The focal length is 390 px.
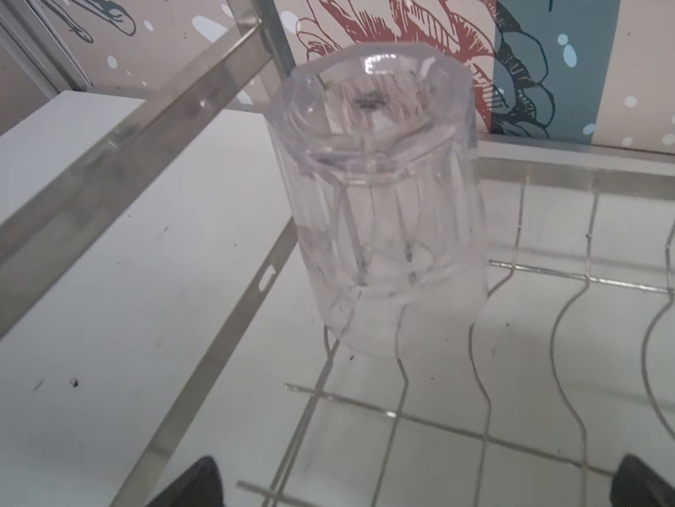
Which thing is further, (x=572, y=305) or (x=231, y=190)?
(x=231, y=190)

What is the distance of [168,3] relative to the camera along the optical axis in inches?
17.22

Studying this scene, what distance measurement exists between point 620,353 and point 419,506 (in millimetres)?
125

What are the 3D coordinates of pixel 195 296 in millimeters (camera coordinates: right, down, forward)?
(-91, 27, 293)

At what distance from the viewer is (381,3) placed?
1.061 feet

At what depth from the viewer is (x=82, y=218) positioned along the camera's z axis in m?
0.116

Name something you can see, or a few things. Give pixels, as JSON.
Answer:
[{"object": "upside-down tumbler", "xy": [381, 210]}]

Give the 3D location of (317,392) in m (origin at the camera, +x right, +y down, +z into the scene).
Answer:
(-0.008, 0.071, 0.223)

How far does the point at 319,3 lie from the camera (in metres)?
0.352

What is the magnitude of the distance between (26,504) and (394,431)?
191 mm

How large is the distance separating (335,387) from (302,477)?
0.043 meters

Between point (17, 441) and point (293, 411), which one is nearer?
point (293, 411)

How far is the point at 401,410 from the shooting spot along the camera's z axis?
0.203 m

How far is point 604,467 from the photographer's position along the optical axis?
15.9cm

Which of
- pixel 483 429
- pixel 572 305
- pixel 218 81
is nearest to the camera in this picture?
pixel 218 81

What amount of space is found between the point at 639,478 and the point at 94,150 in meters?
0.157

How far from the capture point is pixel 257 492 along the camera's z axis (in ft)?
0.669

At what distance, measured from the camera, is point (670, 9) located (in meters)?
0.221
